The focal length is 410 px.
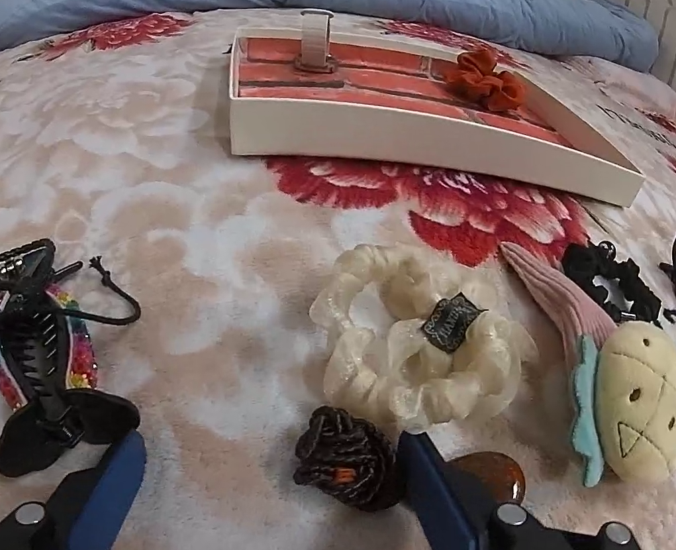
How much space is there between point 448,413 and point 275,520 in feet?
0.187

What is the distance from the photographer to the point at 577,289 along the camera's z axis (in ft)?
0.513

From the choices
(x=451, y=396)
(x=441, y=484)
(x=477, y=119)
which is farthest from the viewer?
(x=477, y=119)

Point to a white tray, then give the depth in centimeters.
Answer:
(402, 128), 22.4 centimeters

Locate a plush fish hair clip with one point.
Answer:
[634,403]

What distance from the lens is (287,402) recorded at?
0.125m

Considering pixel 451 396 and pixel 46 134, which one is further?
pixel 46 134

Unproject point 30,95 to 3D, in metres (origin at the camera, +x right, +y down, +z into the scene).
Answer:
(-0.299, -0.200, 0.302)

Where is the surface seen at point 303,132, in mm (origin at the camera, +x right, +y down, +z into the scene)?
(-17, -79, 218)

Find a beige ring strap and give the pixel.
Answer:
(315, 42)

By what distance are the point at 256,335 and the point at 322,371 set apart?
0.087 feet

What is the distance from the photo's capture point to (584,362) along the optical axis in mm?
113

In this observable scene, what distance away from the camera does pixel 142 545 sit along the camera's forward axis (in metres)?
0.082

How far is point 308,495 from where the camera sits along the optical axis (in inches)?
4.11

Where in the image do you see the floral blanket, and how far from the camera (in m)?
[204, 224], 0.179 m

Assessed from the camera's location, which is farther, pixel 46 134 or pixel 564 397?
pixel 46 134

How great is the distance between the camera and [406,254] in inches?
5.78

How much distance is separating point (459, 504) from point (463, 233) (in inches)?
6.03

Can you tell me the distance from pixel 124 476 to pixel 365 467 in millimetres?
65

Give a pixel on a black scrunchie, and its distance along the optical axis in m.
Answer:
[614,287], 0.205 m

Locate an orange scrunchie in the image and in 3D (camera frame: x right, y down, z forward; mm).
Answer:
[485,80], at (152, -195, 358)

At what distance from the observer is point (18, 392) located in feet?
0.290

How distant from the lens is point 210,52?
39.8cm
